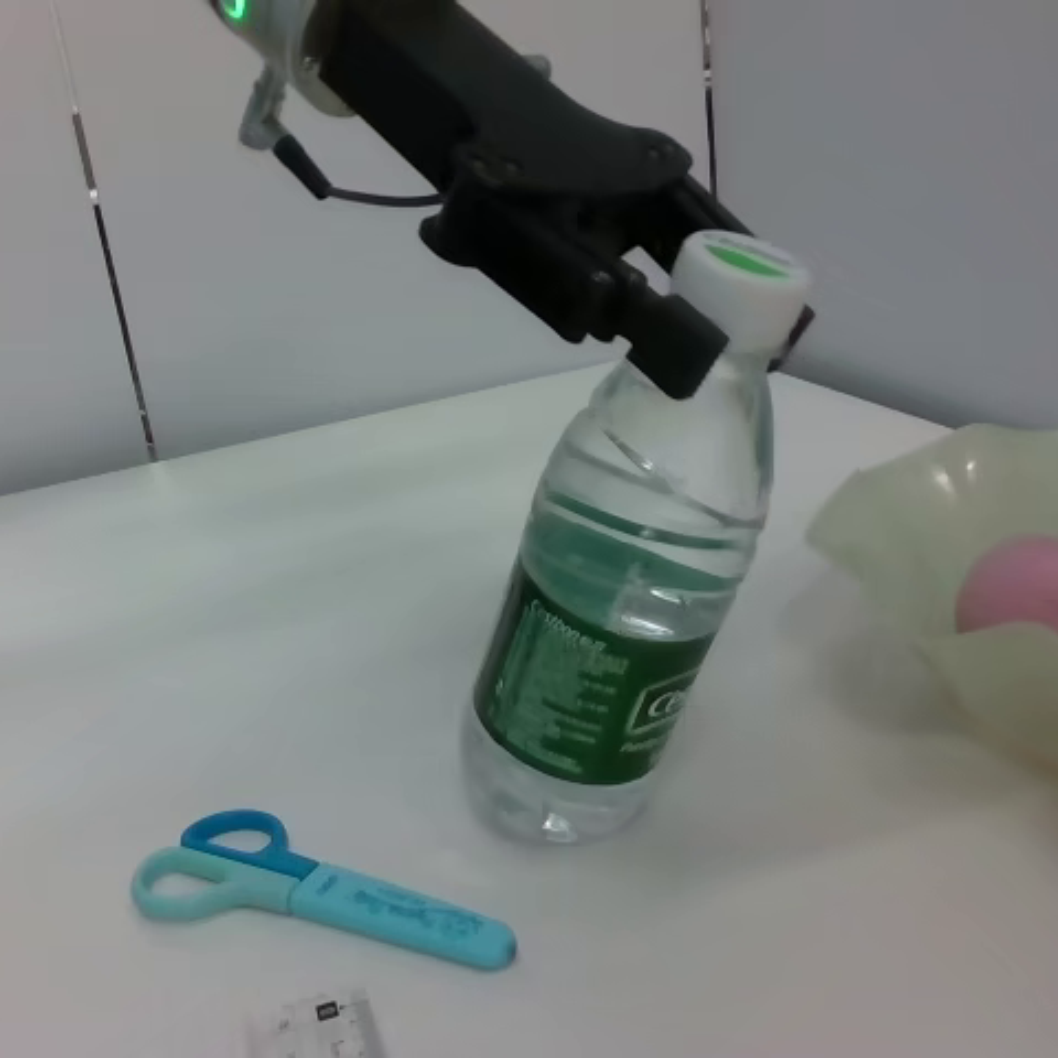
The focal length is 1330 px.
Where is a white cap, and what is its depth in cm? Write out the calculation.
Location: (741, 281)
Opposite edges: (677, 262), (795, 321)
Apparent size = sqrt((795 - 677)**2 + (321 - 262)**2) = 132 px
Physical size ~ 3.2 cm
Depth = focal length * physical size / apparent size = 1330 * 3.2 / 132 = 32.2 cm
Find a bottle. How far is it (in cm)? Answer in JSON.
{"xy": [649, 512], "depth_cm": 33.3}
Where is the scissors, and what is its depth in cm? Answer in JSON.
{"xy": [276, 880], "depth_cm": 38.7}
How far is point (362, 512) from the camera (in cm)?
69.8
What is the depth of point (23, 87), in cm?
76.5
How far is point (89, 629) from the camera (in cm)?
59.9
